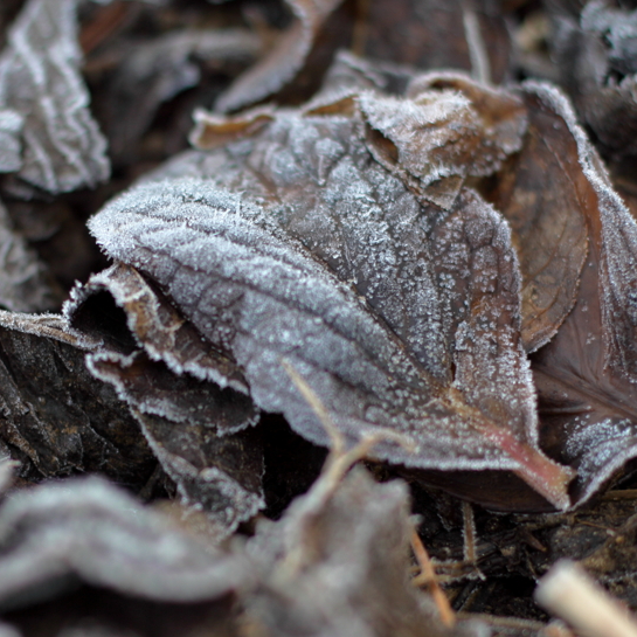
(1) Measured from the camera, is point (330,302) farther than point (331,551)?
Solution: Yes.
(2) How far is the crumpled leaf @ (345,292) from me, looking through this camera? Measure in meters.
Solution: Roughly 0.133 meters.
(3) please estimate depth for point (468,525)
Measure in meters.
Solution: Roughly 0.135 meters.
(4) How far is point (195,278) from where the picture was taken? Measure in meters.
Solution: Roughly 0.132 meters.
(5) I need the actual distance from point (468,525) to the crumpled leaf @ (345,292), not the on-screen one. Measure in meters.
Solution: Roughly 0.033 meters.
